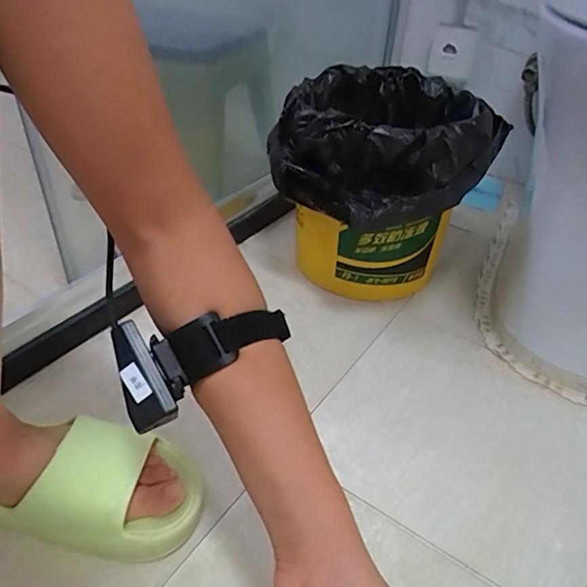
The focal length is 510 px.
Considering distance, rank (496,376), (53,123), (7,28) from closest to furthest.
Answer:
(7,28), (53,123), (496,376)

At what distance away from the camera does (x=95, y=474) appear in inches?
17.15

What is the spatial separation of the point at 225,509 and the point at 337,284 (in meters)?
0.36

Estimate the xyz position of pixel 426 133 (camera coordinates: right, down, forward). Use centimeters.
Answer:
(15.4, -18.6, 58.6)

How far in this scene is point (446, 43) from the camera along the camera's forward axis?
951 mm

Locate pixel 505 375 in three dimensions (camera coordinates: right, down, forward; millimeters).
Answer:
(269, 105, 643)

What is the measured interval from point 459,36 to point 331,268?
0.53m

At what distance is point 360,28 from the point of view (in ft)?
3.46

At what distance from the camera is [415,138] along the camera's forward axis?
22.42 inches

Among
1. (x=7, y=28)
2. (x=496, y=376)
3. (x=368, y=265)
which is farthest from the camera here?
(x=368, y=265)

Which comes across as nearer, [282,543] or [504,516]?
[282,543]

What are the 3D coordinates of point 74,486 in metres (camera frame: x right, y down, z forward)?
(-0.187, 0.165, 0.432)

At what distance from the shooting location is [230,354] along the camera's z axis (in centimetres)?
31.8

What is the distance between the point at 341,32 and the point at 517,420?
0.89m

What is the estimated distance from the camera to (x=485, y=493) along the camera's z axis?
0.51 m

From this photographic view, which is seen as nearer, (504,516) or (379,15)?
(504,516)

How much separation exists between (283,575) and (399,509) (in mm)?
230

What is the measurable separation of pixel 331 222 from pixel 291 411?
1.350 feet

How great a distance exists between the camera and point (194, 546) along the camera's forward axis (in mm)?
462

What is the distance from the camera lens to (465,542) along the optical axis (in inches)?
18.52

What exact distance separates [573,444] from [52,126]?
0.58 m

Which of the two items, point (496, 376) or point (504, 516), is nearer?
point (504, 516)

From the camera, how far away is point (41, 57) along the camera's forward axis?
233 mm
